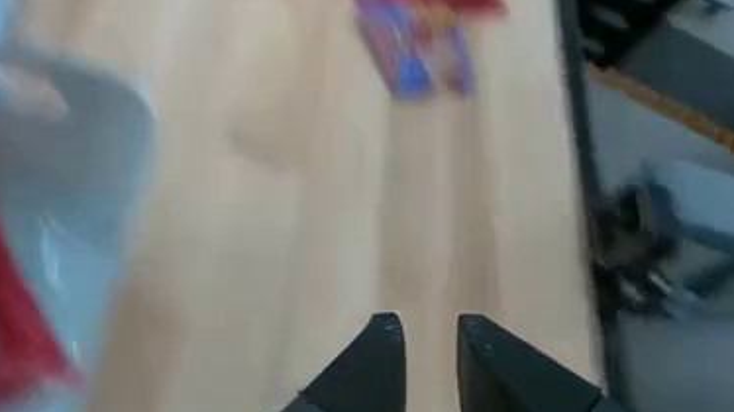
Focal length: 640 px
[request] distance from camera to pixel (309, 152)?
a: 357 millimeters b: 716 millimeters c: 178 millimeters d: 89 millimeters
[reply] a
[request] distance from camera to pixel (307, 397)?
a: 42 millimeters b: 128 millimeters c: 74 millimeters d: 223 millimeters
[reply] c
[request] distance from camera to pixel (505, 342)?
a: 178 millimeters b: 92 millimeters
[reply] b
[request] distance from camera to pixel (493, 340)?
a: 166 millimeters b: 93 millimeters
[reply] b
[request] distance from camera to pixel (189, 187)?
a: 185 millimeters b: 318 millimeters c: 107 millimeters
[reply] b
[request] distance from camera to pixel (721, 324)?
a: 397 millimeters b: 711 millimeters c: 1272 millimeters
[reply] b
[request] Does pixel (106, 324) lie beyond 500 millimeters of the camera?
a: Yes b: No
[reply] b
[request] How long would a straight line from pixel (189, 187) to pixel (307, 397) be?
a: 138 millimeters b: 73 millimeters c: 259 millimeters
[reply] c
